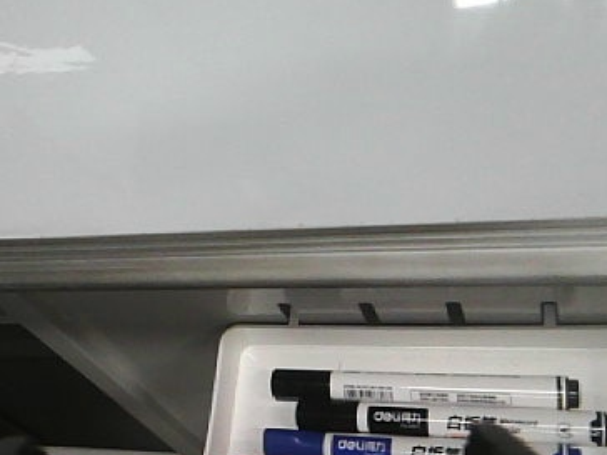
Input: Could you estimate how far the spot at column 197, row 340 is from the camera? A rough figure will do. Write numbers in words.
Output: Forty-five centimetres.
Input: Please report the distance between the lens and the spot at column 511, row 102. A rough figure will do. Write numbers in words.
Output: Twenty-three centimetres.
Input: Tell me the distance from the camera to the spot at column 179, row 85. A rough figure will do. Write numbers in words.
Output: Twenty-six centimetres.
